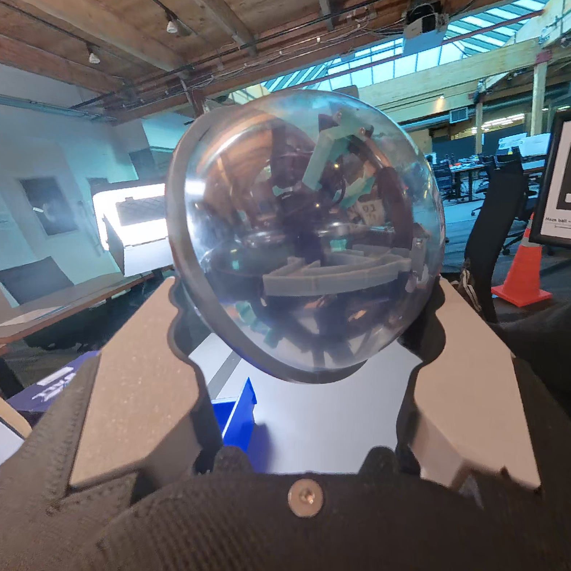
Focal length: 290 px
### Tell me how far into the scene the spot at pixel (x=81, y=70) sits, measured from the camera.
approximately 16 ft

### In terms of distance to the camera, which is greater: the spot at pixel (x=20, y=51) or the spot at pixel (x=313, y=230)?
the spot at pixel (x=20, y=51)

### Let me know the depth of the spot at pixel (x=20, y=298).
approximately 7 ft

